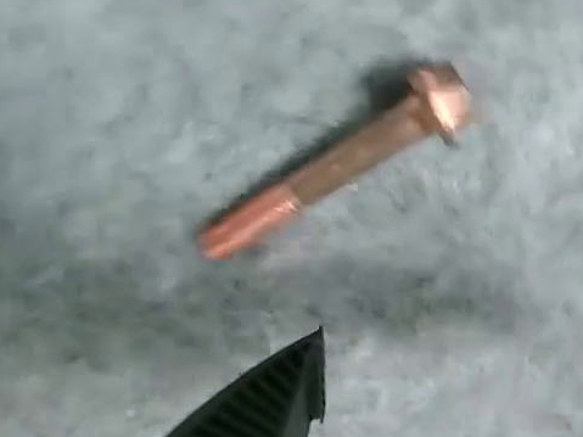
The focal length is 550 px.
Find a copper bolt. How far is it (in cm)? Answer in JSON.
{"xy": [435, 106], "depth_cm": 12.1}
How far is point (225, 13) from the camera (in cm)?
12.9
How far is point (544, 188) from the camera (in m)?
0.138
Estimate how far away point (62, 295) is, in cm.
15.7
